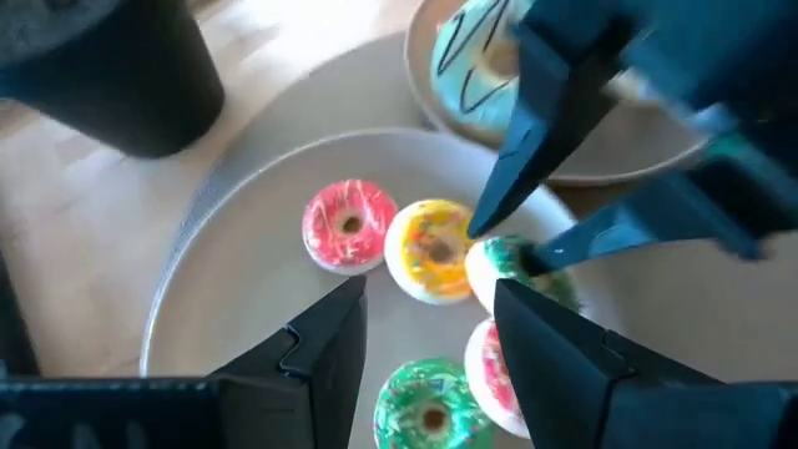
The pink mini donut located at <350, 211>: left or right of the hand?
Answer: Left.
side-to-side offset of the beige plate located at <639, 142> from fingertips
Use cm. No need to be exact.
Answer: Right 12 cm.
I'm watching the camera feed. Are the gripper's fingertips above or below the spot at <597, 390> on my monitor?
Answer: Above.
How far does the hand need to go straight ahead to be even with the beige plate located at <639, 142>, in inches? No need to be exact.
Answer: Around 5 in.
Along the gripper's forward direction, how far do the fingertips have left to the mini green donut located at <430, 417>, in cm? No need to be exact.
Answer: Around 4 cm.
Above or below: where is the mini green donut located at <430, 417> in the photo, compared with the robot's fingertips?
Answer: Below.
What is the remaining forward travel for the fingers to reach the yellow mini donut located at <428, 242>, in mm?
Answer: Around 79 mm.
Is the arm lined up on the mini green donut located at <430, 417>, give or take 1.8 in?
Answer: No.
